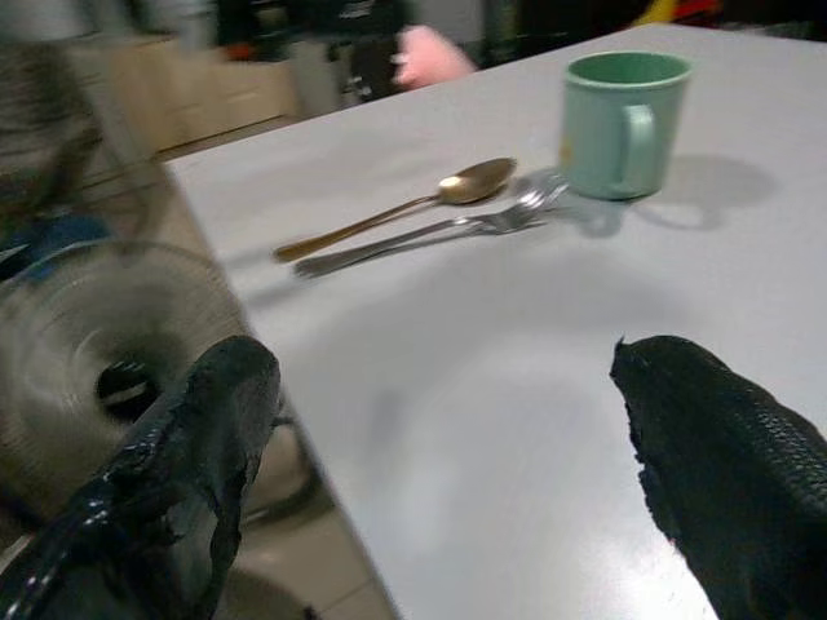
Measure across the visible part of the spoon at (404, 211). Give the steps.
Actual size ≈ 18.6 cm
Edges: (279, 262), (514, 168)
Size in the image = sqrt((514 - 279)^2 + (262 - 168)^2) = 253 px
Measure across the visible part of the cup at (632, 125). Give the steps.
Actual size ≈ 7.1 cm
Edges: (563, 121), (675, 128)
Size in the image = sqrt((675 - 563)^2 + (128 - 121)^2) = 112 px
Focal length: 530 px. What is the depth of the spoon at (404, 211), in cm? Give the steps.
Distance from the camera = focal length * actual size / size in the image = 530 * 18.6 / 253 = 39.0 cm
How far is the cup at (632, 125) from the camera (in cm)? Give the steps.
Distance from the camera = focal length * actual size / size in the image = 530 * 7.1 / 112 = 33.6 cm
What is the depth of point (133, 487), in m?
0.060
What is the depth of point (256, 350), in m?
0.093
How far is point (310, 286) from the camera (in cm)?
33.3
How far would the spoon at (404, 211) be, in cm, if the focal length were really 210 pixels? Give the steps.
Distance from the camera = focal length * actual size / size in the image = 210 * 18.6 / 253 = 15.4 cm
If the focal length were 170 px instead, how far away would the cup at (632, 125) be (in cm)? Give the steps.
Distance from the camera = focal length * actual size / size in the image = 170 * 7.1 / 112 = 10.8 cm
